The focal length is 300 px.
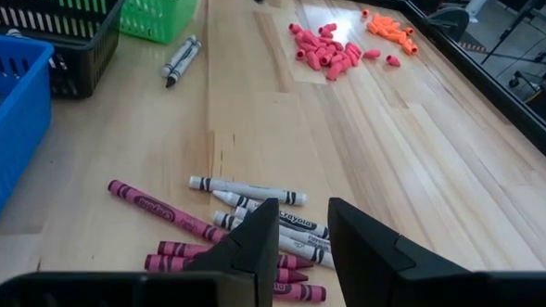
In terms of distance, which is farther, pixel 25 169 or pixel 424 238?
pixel 424 238

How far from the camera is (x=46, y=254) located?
158mm

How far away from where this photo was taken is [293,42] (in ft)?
1.314

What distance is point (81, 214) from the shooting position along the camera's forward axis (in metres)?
0.177

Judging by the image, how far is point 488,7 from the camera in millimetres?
3695

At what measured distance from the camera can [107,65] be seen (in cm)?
26.8

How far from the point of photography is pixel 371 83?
14.62 inches

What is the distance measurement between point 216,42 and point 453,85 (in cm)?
33.3

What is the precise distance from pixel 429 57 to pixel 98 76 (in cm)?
46.2

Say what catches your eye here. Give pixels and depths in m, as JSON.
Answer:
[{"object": "green tray", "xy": [159, 9], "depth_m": 0.294}]

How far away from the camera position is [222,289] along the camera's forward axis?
3.5 cm

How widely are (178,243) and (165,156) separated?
0.073m

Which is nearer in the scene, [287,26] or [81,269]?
[81,269]

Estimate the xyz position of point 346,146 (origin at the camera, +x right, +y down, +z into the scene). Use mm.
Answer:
(67, -7, 276)

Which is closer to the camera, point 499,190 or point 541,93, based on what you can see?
point 499,190

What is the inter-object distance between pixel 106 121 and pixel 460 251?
28.5 centimetres

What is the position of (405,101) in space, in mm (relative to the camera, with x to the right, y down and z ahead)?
(159, -62, 358)

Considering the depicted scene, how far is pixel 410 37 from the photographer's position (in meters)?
0.516
